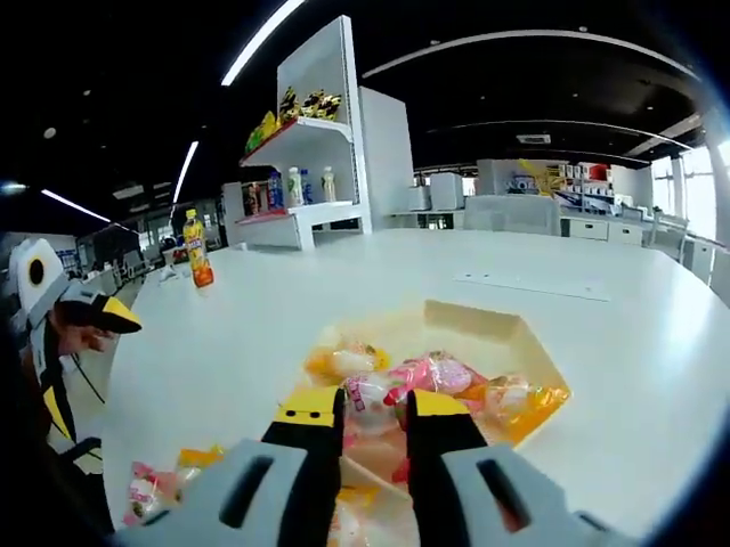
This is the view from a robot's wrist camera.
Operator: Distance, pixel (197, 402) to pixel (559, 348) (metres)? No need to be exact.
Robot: 0.37 metres
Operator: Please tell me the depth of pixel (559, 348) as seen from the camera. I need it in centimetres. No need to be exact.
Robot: 19 centimetres
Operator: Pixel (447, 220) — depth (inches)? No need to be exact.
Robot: 94 inches
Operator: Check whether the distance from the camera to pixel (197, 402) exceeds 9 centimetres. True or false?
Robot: True
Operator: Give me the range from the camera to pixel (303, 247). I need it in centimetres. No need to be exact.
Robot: 88 centimetres
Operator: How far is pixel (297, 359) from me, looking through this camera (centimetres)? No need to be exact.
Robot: 24 centimetres
